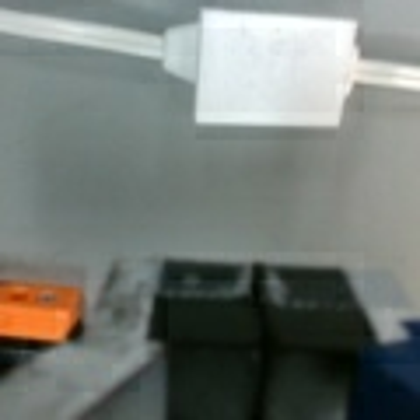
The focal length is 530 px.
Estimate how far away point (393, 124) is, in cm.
18.0
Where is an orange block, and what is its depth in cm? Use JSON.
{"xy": [43, 313], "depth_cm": 19.7}
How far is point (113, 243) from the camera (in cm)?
20.0
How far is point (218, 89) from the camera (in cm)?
14.8
